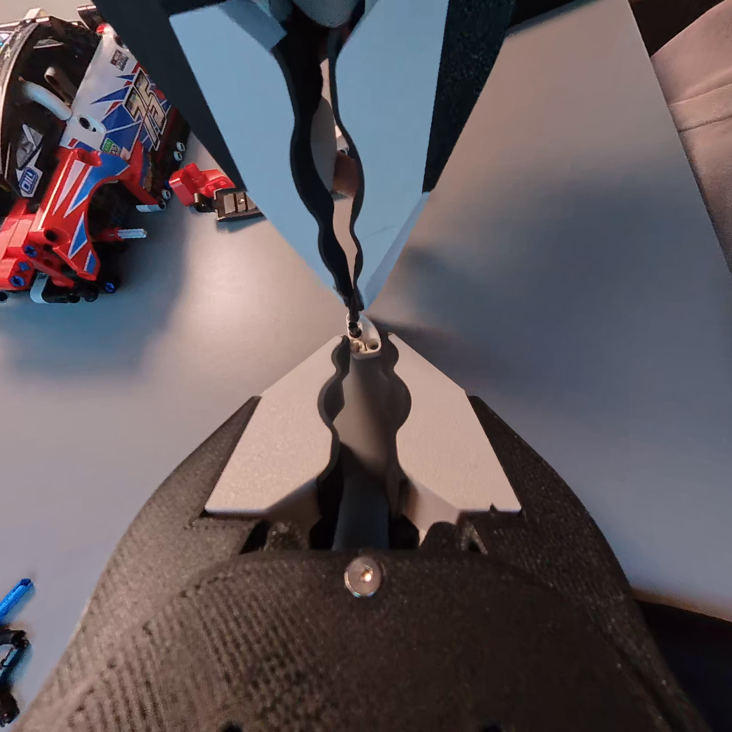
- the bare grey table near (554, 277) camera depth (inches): 6
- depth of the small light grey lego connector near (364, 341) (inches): 6
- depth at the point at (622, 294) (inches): 6
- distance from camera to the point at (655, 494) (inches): 5
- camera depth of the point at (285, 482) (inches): 3
